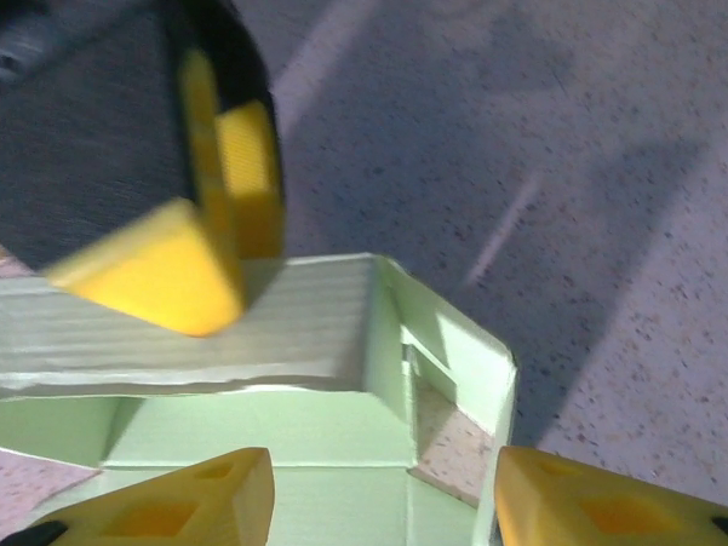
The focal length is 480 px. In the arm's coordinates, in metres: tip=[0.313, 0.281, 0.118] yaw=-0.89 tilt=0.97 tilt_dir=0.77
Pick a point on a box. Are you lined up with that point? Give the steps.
Box: pixel (332, 515)
Going straight down, the gripper lands at: (420, 512)
Error right in the picture ≈ -0.035 m
Error up in the picture ≈ 0.000 m
Picture right, in the arm's axes = (cos(yaw), sin(yaw)) = (cos(-0.89), sin(-0.89)) = (0.629, -0.777)
Picture up, in the arm's axes = (-sin(yaw), cos(yaw)) = (0.777, 0.629)
Move = error right × picture right + error up × picture up = -0.035 × (0.629, -0.777) + 0.000 × (0.777, 0.629) = (-0.022, 0.027) m
New position = tip + move = (0.313, 0.281) + (-0.022, 0.027) = (0.291, 0.308) m
Distance to move = √((-0.022)² + 0.027²) = 0.035 m
Lined up (within 0.02 m)? 0.035 ≥ 0.02, so no
